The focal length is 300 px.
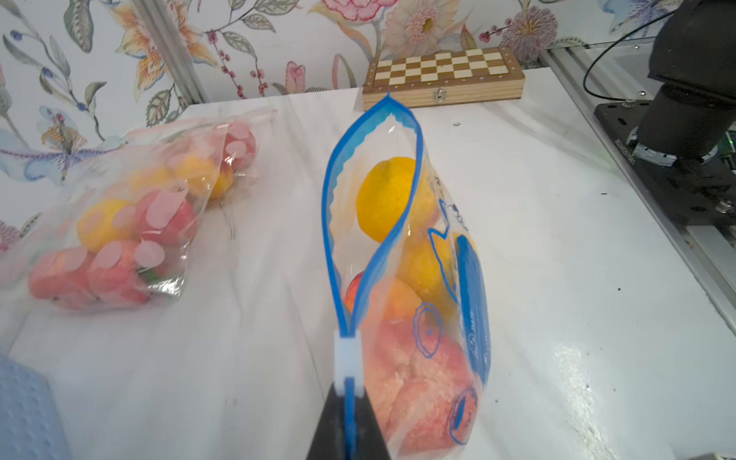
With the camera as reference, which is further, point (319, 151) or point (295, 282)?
point (319, 151)

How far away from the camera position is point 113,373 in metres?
0.254

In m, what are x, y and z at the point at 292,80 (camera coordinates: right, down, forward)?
(-0.168, -0.308, 0.652)

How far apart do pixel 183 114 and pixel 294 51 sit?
26.3cm

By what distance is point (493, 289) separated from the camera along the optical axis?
10.73 inches

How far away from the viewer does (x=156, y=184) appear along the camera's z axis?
0.316 m

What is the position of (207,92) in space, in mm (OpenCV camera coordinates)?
(-384, -307, 688)

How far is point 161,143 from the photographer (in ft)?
1.303

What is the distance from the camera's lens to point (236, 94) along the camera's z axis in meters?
0.686

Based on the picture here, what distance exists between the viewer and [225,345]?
10.29 inches

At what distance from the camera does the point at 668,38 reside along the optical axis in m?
0.276

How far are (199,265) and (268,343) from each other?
0.442ft

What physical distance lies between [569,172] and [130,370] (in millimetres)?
487

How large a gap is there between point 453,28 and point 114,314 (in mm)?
654

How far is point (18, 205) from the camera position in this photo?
38.4cm

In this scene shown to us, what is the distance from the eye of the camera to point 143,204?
0.287 metres

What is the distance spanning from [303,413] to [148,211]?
23.2cm

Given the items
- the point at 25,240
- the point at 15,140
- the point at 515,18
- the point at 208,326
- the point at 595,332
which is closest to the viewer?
the point at 595,332

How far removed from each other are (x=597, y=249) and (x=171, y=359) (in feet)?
1.300

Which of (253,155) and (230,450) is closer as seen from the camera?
(230,450)

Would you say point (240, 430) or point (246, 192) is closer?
point (240, 430)

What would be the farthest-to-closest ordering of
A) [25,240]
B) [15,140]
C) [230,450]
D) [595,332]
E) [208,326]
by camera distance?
[15,140] > [25,240] > [208,326] > [595,332] > [230,450]

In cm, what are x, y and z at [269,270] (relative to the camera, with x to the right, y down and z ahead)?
(-10.4, 4.0, 31.1)
